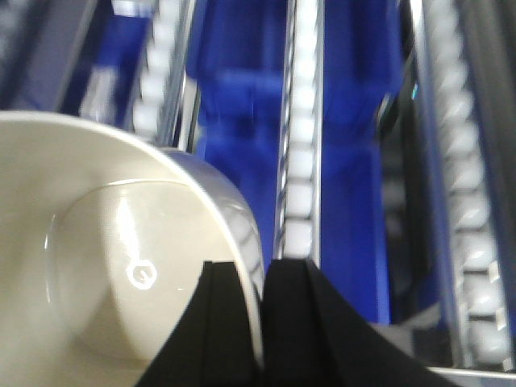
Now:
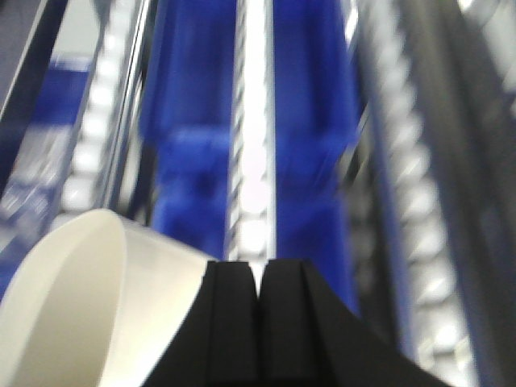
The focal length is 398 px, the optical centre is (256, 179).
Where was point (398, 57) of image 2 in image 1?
[450, 6]
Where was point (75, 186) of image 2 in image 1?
[145, 113]
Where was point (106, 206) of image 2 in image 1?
[170, 134]
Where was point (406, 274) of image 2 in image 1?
[445, 204]
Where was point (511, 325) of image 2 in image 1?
out of view
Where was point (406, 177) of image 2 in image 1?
[451, 118]
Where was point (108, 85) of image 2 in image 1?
[171, 22]
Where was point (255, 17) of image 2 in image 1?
out of view
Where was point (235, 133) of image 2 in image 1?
[288, 72]
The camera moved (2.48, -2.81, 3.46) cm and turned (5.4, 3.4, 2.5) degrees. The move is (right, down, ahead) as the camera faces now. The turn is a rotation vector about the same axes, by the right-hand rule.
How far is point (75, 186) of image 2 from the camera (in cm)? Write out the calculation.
Same point in image 1: (145, 113)
Lens distortion: small
Without the rotation = (145, 113) rotated by (-5.4, -3.4, -2.5) degrees = (118, 156)
Parallax in x = 118 - 75 = 43 px
Pixels from centre = 118 - 256 = -138 px
Depth = (focal length * move right - pixels from centre * move ahead) / parallax = (398 * 2.48 - (-138) * 3.46) / 43 = (987.04 - (-477.48)) / 43 = 1464.52 / 43 = 34.1 cm
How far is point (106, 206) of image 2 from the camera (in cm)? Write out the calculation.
Same point in image 1: (170, 134)
Lens distortion: small
Without the rotation = (170, 134) rotated by (-5.4, -3.4, -2.5) degrees = (144, 176)
Parallax in x = 144 - 106 = 38 px
Pixels from centre = 144 - 256 = -112 px
Depth = (focal length * move right - pixels from centre * move ahead) / parallax = (398 * 2.48 - (-112) * 3.46) / 38 = (987.04 - (-387.52)) / 38 = 1374.56 / 38 = 36.2 cm
